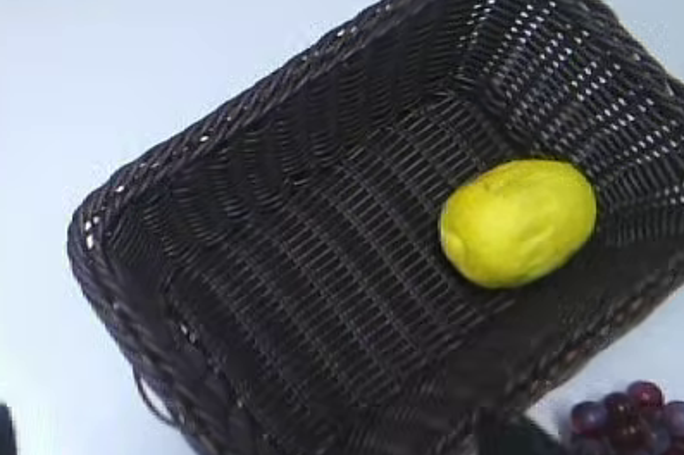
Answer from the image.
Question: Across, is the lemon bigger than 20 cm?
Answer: No.

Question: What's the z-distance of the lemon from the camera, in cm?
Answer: That's 46.3 cm.

